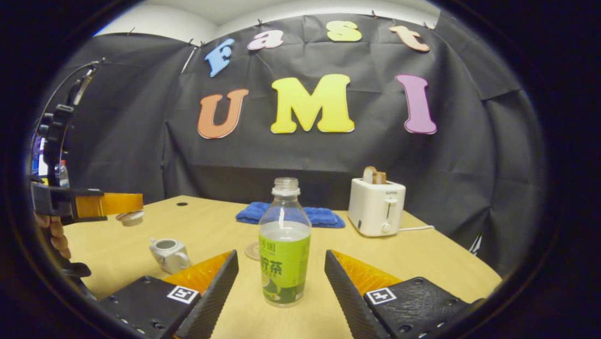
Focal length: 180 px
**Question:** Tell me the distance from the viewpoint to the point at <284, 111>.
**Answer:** I'd say 74.2 cm.

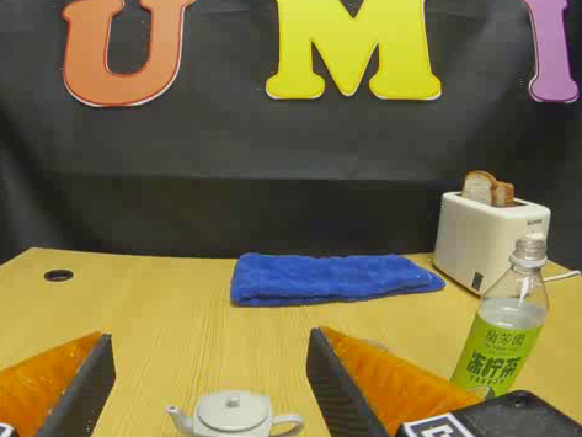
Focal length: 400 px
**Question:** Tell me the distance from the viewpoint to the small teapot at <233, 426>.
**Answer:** I'd say 23.1 cm.

